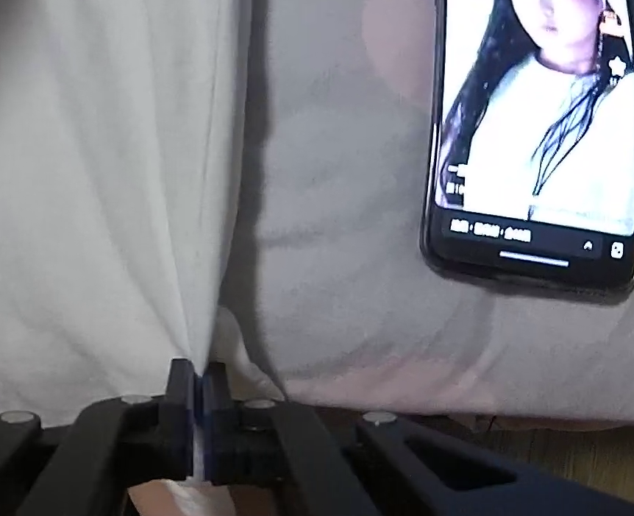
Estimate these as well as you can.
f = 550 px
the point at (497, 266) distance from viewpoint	171 millimeters
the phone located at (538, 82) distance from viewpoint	173 millimeters
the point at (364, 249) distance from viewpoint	183 millimeters
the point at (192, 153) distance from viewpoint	179 millimeters
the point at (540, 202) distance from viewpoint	170 millimeters
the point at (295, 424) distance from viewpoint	93 millimeters
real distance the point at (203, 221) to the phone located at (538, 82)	124 millimeters
